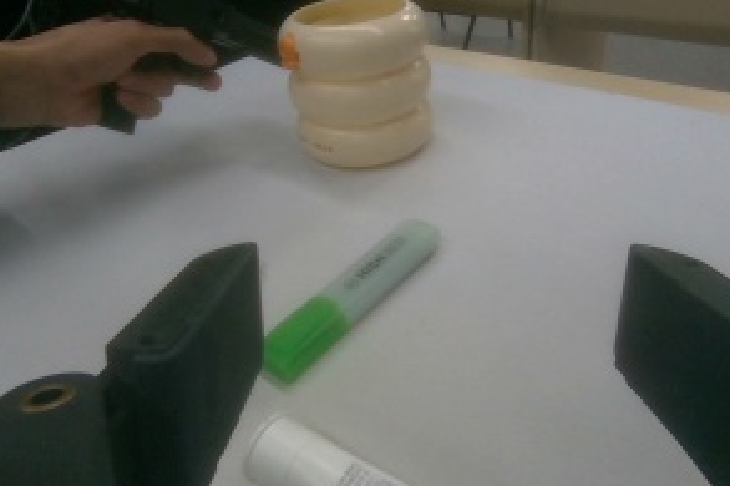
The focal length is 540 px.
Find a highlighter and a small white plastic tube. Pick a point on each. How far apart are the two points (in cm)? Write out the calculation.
Highlighter: pixel (322, 320), depth ≈ 24.8 cm
Small white plastic tube: pixel (300, 467), depth ≈ 18.0 cm
Difference across the image ≈ 3.9 cm
Depth difference = 24.8 - 18.0 = 6.8 cm
Distance = sqrt(difference across the image^2 + depth difference^2) = sqrt(3.9^2 + 6.8^2) = 7.8 cm
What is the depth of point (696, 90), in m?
0.499
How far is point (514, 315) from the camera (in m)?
0.258
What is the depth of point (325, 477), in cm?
17.7
